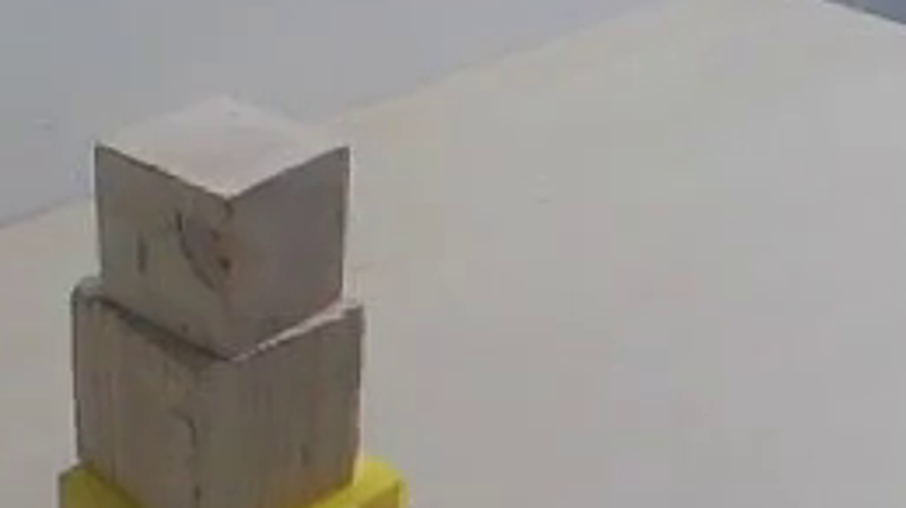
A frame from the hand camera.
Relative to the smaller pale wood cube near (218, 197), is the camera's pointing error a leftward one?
No.
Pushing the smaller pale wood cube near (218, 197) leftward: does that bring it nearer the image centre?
No.
